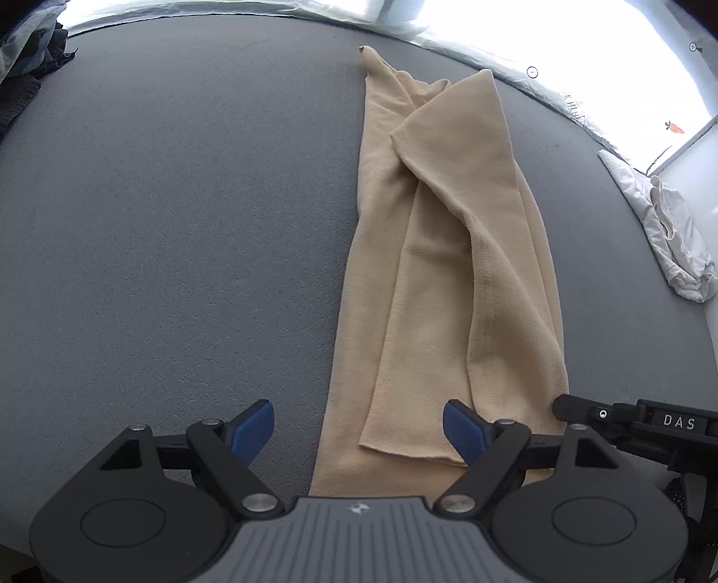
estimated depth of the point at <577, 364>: 267 mm
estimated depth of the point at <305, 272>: 220 mm
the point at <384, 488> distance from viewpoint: 176 mm
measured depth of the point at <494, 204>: 270 mm
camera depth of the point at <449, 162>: 269 mm
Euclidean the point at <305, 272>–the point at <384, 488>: 145 mm
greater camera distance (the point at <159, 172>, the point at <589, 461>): the point at <159, 172>
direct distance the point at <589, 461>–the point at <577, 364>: 237 mm
